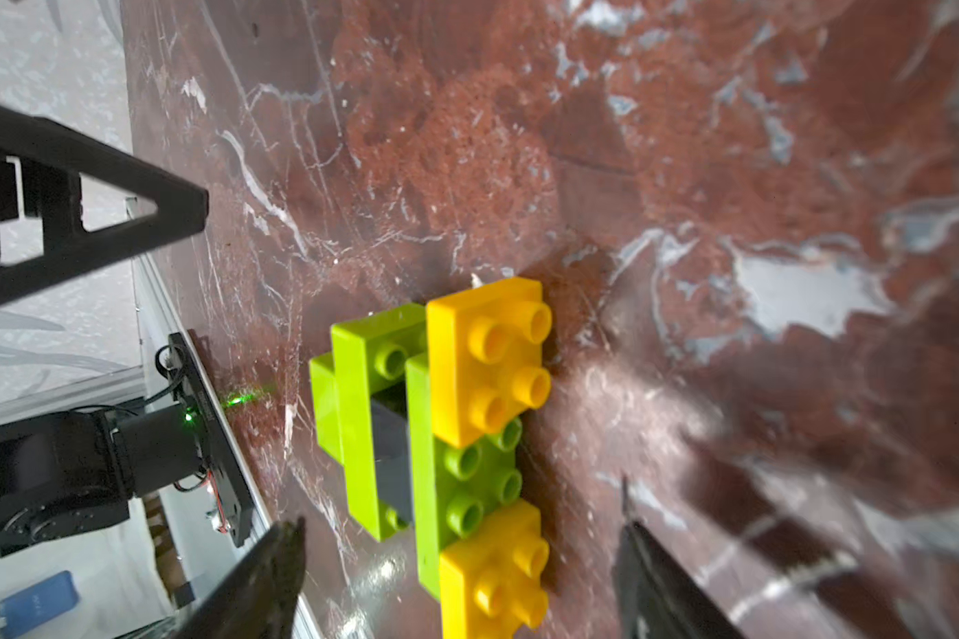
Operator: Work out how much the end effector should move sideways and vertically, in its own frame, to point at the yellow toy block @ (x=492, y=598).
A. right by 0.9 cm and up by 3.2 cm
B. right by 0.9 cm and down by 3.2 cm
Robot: B.
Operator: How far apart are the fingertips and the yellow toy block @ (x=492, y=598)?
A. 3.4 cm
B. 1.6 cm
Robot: A.
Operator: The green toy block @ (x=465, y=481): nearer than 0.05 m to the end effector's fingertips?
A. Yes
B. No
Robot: A.
